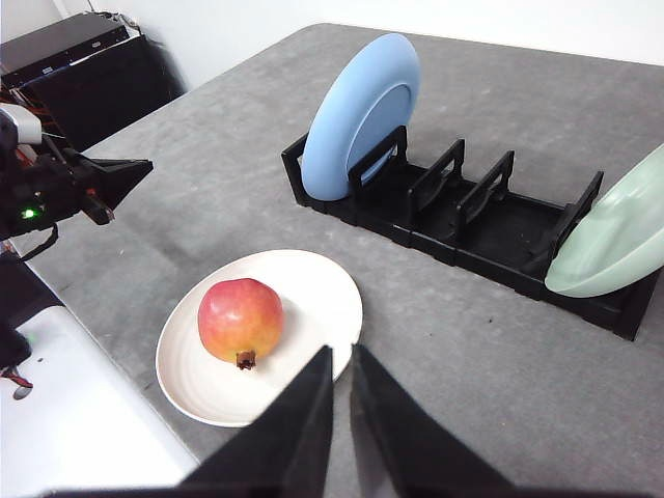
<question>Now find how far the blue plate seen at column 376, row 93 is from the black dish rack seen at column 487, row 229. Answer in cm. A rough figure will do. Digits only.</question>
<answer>18</answer>
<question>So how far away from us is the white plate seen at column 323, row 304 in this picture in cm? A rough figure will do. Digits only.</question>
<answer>47</answer>
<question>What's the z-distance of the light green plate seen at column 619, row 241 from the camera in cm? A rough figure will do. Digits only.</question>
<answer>42</answer>
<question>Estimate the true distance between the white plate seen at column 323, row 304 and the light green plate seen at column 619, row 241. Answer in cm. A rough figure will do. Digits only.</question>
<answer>28</answer>
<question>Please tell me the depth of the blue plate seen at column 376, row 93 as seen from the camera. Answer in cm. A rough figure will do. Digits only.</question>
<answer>46</answer>
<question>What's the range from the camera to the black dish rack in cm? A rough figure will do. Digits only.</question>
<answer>50</answer>
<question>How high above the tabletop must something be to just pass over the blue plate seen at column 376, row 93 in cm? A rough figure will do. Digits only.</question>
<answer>18</answer>
